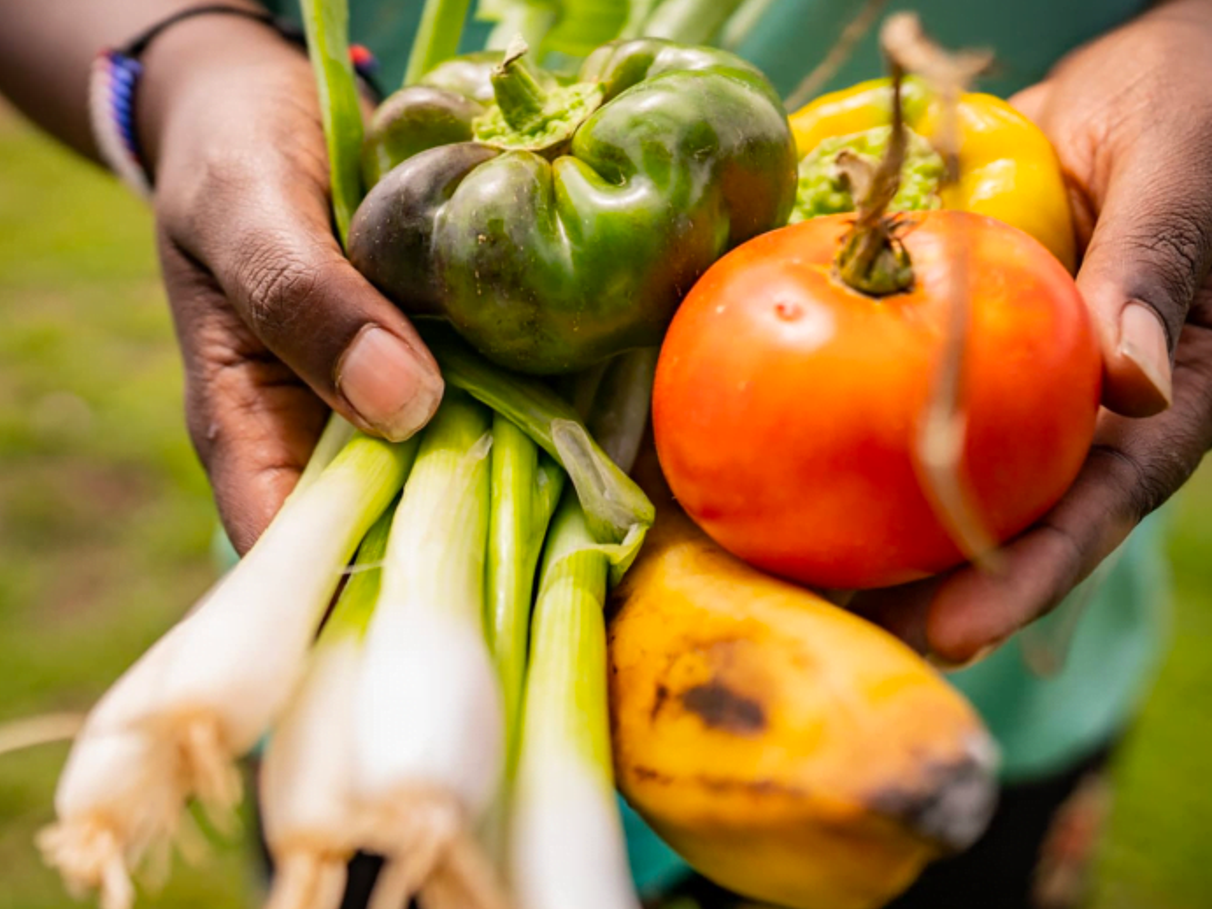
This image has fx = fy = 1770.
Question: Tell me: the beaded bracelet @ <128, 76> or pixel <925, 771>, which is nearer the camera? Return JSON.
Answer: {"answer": "pixel <925, 771>"}

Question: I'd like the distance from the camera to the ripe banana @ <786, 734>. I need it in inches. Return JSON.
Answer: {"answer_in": 11.5}

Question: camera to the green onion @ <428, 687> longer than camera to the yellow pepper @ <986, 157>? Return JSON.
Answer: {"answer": false}

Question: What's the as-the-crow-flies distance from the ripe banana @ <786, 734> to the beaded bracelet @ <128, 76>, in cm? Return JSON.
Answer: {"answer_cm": 25.5}

